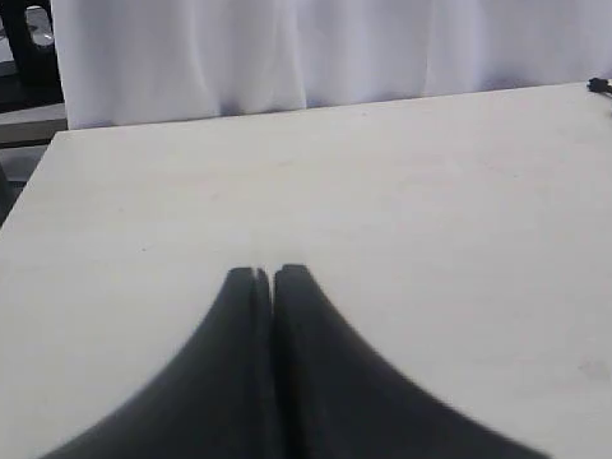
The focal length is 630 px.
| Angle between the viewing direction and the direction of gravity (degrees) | 55 |
